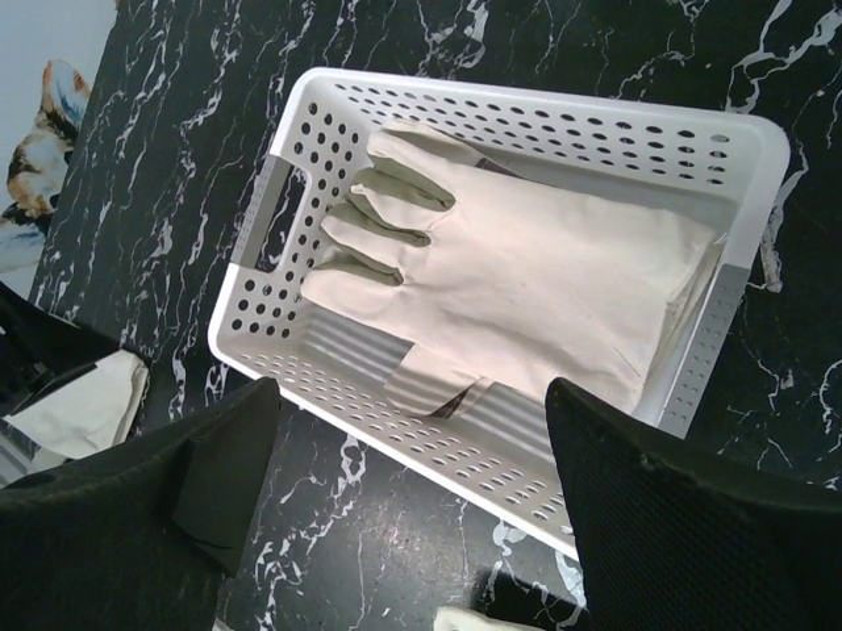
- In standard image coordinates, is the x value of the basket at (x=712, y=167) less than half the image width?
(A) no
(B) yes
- A
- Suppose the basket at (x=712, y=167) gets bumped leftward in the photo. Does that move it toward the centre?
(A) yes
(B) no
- A
